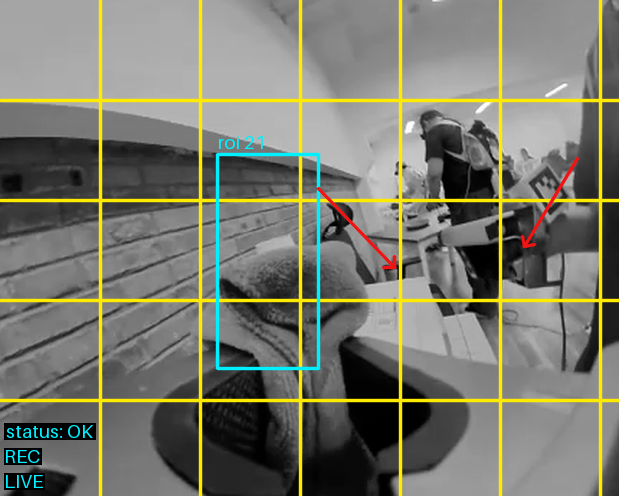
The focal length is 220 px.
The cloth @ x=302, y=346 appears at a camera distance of 0.10 m.
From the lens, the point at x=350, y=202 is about 2.47 m away.
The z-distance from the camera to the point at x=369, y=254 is 2.53 m.
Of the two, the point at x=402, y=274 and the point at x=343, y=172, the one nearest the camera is the point at x=402, y=274.
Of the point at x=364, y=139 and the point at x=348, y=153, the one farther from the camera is the point at x=364, y=139.
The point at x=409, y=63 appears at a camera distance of 2.24 m.
